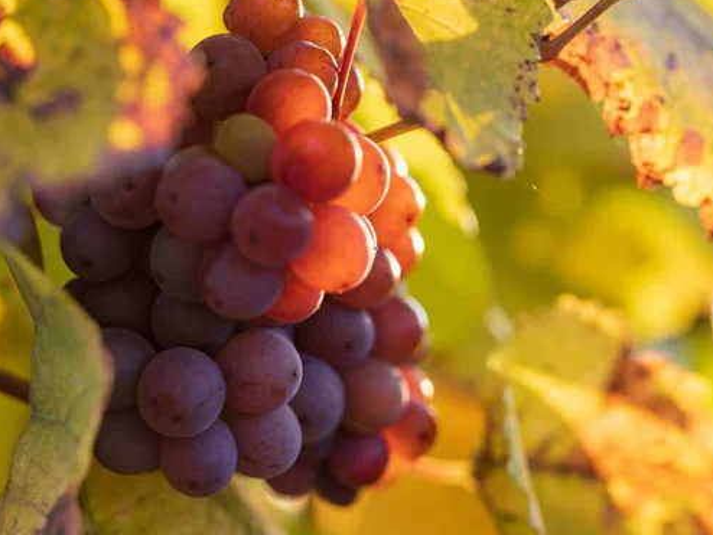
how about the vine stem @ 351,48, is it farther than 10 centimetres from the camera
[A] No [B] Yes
[B] Yes
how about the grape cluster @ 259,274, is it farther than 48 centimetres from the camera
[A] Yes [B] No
[B] No
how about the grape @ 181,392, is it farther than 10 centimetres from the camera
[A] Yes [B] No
[A] Yes
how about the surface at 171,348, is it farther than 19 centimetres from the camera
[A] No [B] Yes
[B] Yes
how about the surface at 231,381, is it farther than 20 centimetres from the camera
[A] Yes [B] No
[A] Yes
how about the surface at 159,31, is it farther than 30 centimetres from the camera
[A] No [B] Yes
[A] No
